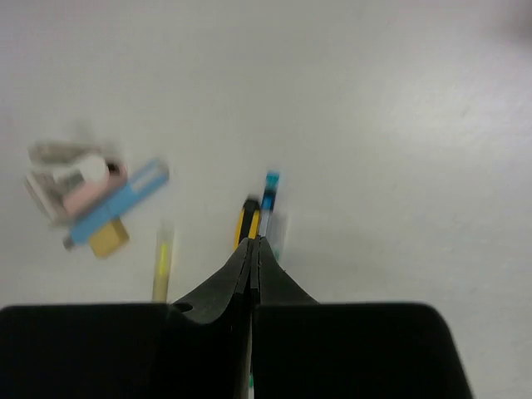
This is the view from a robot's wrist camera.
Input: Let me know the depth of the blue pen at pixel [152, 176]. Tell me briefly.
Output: Approximately 0.269 metres.
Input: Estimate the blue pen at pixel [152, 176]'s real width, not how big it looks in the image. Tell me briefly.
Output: Looks like 0.019 metres.
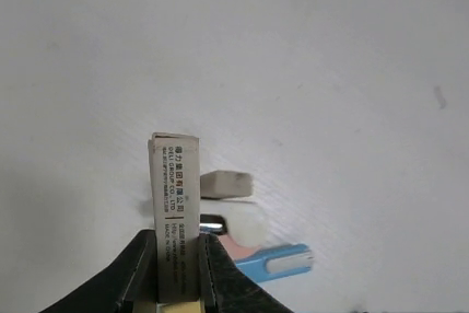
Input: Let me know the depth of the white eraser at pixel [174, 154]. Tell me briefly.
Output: Approximately 0.140 metres.
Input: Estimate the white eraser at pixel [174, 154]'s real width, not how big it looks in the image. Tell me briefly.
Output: Looks like 0.015 metres.
